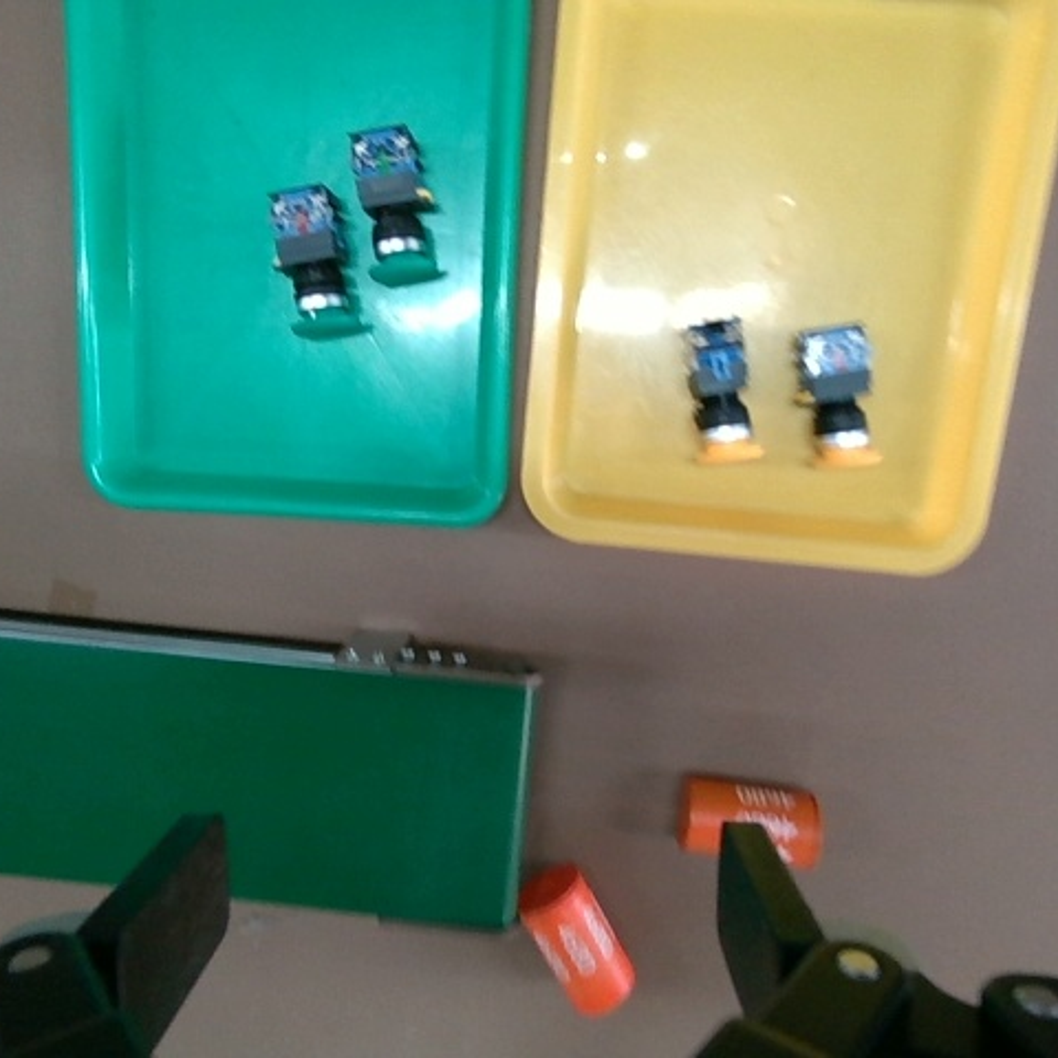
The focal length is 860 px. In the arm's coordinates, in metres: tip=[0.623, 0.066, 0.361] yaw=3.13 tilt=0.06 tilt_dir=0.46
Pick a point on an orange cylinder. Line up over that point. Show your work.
Orange cylinder: pixel (563, 915)
Where the gripper would land: (545, 544)
Error right in the picture ≈ 0.010 m
Error up in the picture ≈ -0.227 m
Picture right, in the arm's axes = (cos(yaw), sin(yaw)) = (cos(3.13), sin(3.13)) = (-1.000, 0.012)
Picture up, in the arm's axes = (-sin(yaw), cos(yaw)) = (-0.012, -1.000)
Move = error right * picture right + error up * picture up = 0.010 * (-1.000, 0.012) + (-0.227) * (-0.012, -1.000) = (-0.007, 0.227) m
New position = tip + move = (0.623, 0.066) + (-0.007, 0.227) = (0.616, 0.293) m
Distance to move = sqrt((-0.007)^2 + 0.227^2) = 0.227 m
Lined up before the move (within 0.02 m)? 0.227 >= 0.02, so no
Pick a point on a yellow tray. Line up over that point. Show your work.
Yellow tray: pixel (787, 166)
Where the gripper would land: (545, 544)
Error right in the picture ≈ 0.138 m
Error up in the picture ≈ 0.217 m
Picture right, in the arm's axes = (cos(yaw), sin(yaw)) = (cos(3.13), sin(3.13)) = (-1.000, 0.012)
Picture up, in the arm's axes = (-sin(yaw), cos(yaw)) = (-0.012, -1.000)
Move = error right * picture right + error up * picture up = 0.138 * (-1.000, 0.012) + 0.217 * (-0.012, -1.000) = (-0.141, -0.215) m
New position = tip + move = (0.623, 0.066) + (-0.141, -0.215) = (0.482, -0.149) m
Distance to move = sqrt((-0.141)^2 + (-0.215)^2) = 0.257 m
Lined up before the move (within 0.02 m)? 0.257 >= 0.02, so no
